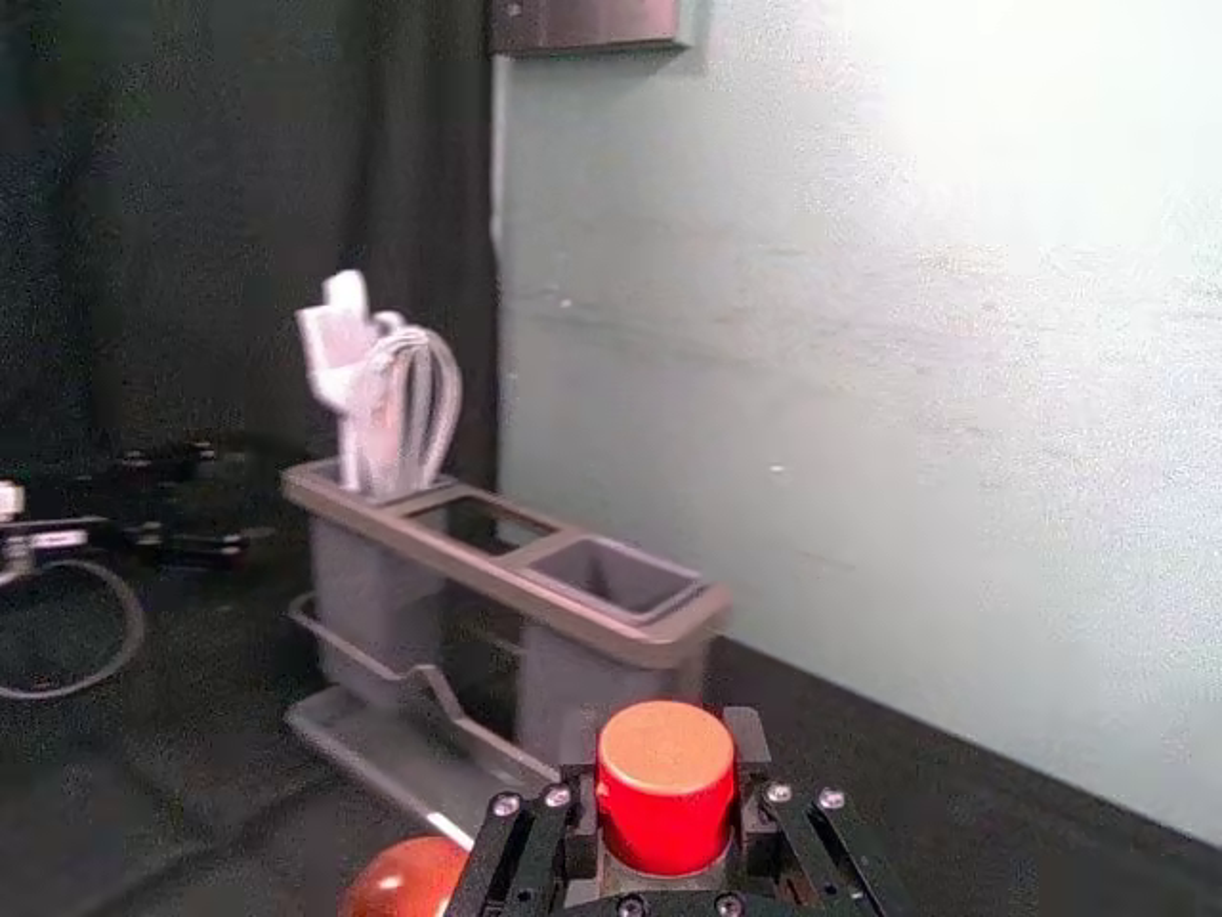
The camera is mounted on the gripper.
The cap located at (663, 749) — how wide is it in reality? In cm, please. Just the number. 2.4
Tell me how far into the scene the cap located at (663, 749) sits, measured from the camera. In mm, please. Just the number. 134
